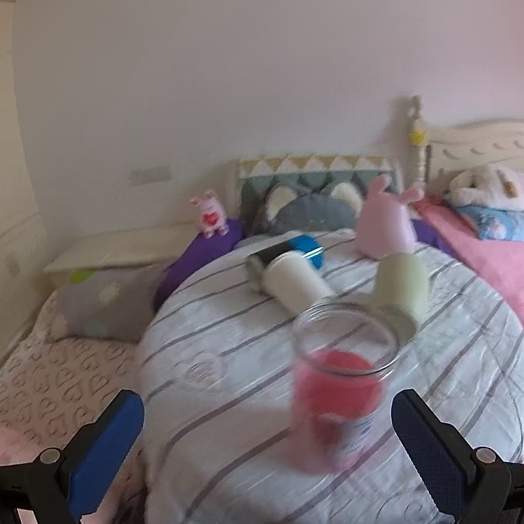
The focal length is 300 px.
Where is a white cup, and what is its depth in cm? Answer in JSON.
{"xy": [297, 283], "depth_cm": 37.6}
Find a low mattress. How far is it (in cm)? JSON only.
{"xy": [53, 374], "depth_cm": 91.9}
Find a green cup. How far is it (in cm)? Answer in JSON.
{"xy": [401, 287], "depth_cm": 33.0}
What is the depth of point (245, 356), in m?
0.34
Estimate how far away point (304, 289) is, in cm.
36.8
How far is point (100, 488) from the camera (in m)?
0.07
